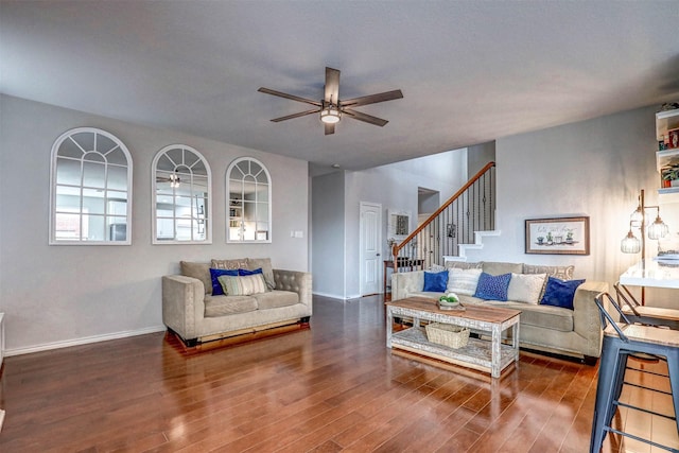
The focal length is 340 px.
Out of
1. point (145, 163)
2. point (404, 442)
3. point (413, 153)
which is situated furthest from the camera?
point (413, 153)

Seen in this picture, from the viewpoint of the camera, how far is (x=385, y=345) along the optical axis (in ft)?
12.8

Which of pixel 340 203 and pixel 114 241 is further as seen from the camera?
pixel 340 203

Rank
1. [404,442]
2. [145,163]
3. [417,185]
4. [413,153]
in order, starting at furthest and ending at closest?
[417,185]
[413,153]
[145,163]
[404,442]

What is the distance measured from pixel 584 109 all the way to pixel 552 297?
2100 millimetres

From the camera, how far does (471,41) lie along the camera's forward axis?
2.51 m

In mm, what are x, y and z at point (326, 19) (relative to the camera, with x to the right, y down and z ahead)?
(-87, -1360, 2266)

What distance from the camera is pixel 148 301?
439 cm

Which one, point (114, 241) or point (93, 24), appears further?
point (114, 241)

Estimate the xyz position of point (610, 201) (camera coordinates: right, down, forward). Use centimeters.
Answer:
(317, -30, 404)

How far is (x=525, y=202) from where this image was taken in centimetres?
468

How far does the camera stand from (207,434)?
7.01ft

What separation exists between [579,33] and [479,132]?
2189 mm

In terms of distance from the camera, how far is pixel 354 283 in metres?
7.16

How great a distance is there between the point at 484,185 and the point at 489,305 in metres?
2.69

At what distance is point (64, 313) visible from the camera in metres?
3.81

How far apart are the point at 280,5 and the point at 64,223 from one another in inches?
137

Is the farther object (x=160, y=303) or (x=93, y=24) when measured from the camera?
(x=160, y=303)

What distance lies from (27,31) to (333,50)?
2142 millimetres

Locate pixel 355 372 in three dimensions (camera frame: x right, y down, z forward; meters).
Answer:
(0.15, 1.32, 3.10)

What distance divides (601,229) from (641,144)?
102 centimetres

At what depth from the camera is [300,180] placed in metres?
6.15

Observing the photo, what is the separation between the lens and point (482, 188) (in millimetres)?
6590
